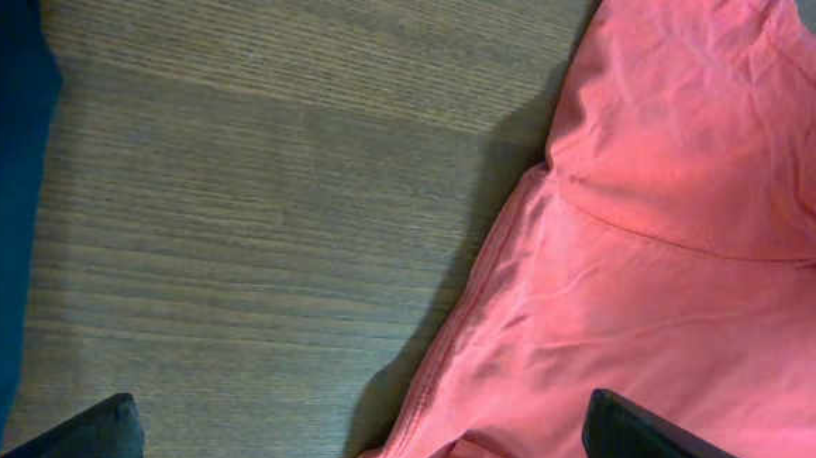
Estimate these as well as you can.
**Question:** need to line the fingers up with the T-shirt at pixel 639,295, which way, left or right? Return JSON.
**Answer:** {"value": "right"}

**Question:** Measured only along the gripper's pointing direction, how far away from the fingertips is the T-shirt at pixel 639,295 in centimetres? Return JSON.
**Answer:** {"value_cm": 14.0}

